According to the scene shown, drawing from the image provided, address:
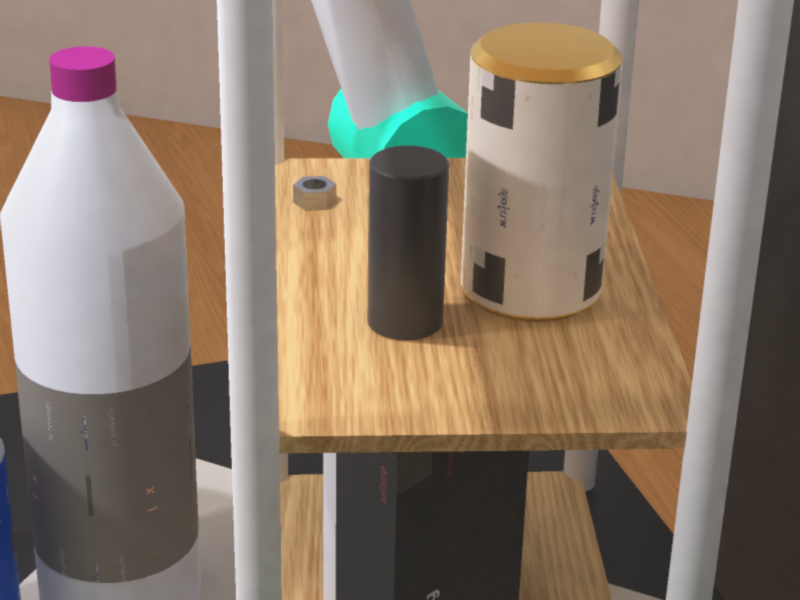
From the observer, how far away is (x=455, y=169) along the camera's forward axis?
0.927 m

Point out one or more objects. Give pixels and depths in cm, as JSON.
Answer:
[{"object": "nut", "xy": [314, 193], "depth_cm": 87.5}, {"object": "can", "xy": [539, 169], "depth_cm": 74.2}]

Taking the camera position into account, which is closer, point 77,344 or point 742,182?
point 742,182

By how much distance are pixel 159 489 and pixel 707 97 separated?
231.0 centimetres

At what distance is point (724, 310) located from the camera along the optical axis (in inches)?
26.32

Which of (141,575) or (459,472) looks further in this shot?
(141,575)

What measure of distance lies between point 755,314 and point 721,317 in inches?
23.24

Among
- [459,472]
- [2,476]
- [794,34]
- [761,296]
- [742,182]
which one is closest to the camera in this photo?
[742,182]

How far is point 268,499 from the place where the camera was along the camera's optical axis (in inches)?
27.63

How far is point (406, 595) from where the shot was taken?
79.8 centimetres

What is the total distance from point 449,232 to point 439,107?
157mm

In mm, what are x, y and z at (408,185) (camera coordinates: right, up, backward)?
(4, 48, -729)

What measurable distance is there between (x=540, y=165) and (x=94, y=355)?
238 millimetres

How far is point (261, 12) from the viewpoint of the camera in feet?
1.975

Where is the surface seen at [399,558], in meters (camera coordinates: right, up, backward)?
(0.000, -0.117, -0.783)

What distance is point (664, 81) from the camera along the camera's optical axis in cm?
305.2

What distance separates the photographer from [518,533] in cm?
85.4

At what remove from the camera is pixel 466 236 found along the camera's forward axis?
2.574 feet
